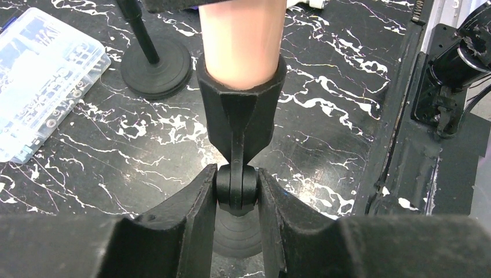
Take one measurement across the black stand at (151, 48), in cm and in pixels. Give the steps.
Physical span ≈ 9.1 cm
Endpoints: (127, 50), (185, 47)
Apparent span = √((185 − 127)² + (50 − 47)²) = 58 px
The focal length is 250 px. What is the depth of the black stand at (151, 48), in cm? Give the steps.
Distance = focal length × physical span / apparent span = 250 × 9.1 / 58 = 39.2 cm
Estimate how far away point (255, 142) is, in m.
0.118
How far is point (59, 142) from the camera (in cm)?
35.4
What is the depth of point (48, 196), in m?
0.331
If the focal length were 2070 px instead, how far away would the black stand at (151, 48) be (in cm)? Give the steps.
Distance = focal length × physical span / apparent span = 2070 × 9.1 / 58 = 324.8 cm
